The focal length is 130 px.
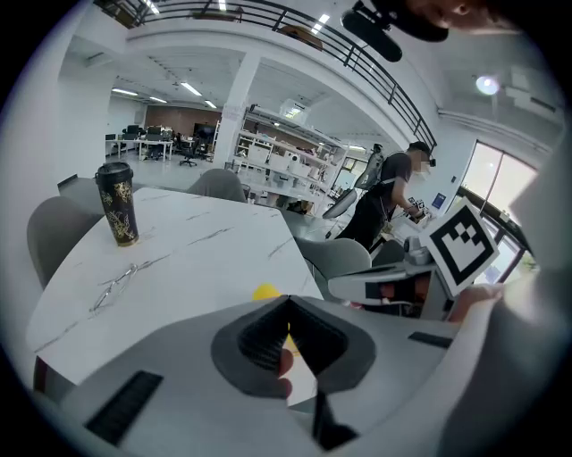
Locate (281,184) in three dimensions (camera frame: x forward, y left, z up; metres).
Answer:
(2.454, 0.096, 0.831)

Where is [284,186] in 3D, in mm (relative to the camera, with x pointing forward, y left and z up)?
(2479, 29, 804)

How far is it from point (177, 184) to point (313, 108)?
365.1 centimetres

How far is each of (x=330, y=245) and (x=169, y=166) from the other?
501.8 cm

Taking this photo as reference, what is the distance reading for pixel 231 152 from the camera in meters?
1.840

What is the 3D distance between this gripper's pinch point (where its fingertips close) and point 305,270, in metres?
0.296

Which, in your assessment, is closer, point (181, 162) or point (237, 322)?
point (237, 322)

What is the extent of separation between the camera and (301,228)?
7.656 ft

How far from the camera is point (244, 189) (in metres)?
1.968

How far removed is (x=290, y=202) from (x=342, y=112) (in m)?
2.265

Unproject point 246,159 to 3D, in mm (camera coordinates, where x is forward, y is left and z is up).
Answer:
(1969, 637, 1108)

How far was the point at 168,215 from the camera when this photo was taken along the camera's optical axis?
1.187ft

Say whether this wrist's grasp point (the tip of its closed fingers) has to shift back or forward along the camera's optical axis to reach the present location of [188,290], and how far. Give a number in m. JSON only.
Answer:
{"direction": "forward", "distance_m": 0.110}

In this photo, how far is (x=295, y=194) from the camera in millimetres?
2603

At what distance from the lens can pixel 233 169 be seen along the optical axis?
186.5 centimetres

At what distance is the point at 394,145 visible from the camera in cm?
225.6

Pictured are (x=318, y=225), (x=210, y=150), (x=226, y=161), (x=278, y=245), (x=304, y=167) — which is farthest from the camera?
(x=210, y=150)

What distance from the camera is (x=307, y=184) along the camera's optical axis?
2.712 meters

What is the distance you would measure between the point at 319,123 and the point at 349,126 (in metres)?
0.957

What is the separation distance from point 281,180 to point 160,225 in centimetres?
227.0

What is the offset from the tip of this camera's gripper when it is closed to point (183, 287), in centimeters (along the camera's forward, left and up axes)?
(11.0, 21.4, -6.6)

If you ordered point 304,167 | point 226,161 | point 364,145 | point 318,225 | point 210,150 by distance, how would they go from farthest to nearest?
point 210,150
point 364,145
point 318,225
point 304,167
point 226,161

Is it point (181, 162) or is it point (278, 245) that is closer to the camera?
point (278, 245)

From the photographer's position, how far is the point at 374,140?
9.036 feet

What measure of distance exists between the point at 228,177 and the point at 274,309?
913 mm

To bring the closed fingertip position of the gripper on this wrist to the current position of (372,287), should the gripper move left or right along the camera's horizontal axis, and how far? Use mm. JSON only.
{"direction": "right", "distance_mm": 82}

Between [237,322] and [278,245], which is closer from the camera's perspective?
[237,322]
